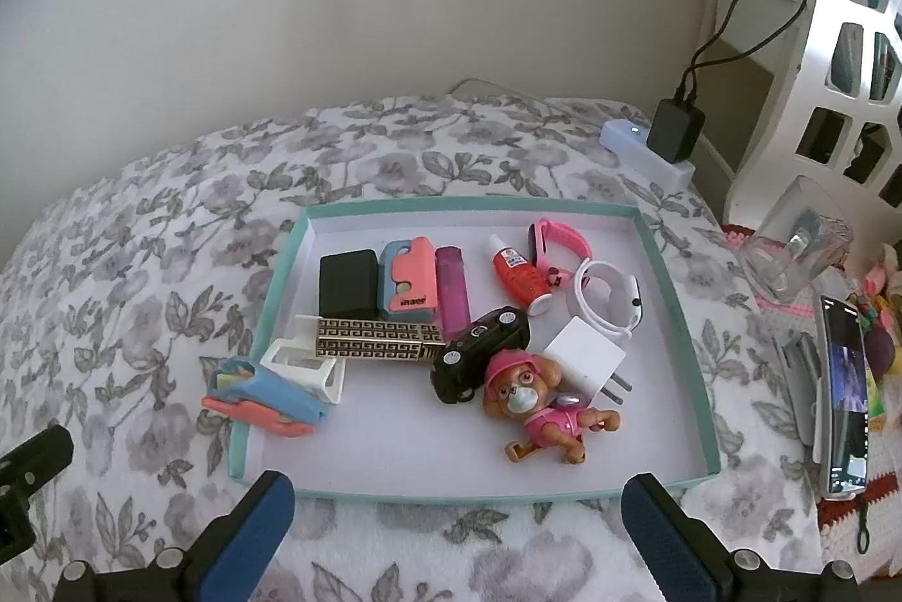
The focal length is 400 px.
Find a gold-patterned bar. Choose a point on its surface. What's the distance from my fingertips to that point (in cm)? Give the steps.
Where the fingertips would meet: at (456, 467), depth ≈ 12.9 cm
Gold-patterned bar: at (342, 338), depth ≈ 22.6 cm
Forward = object depth − fingertip depth = 22.6 − 12.9 = 9.7 cm
Right of the fingertips ≈ -6.6 cm
Down from the fingertips ≈ -4.8 cm
Straight-line distance = √(forward² + right² + down²) = √(9.7² + (-6.6)² + (-4.8)²) = 12.7 cm
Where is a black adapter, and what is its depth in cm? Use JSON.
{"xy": [678, 123], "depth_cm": 30.0}
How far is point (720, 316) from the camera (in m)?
0.275
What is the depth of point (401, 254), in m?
0.289
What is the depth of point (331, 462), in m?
0.228
